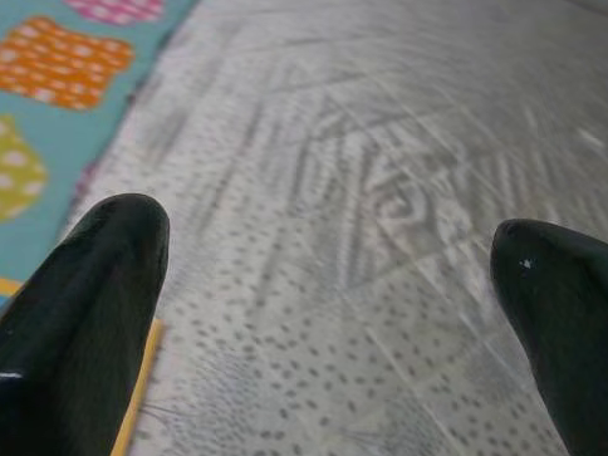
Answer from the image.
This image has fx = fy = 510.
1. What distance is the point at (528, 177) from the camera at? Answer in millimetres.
~675 millimetres.
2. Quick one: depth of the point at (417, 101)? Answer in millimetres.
~716 millimetres.
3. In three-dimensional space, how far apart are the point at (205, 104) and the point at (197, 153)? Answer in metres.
~0.083 metres.
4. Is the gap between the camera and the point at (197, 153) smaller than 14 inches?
Nope.
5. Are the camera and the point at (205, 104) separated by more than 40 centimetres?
Yep.
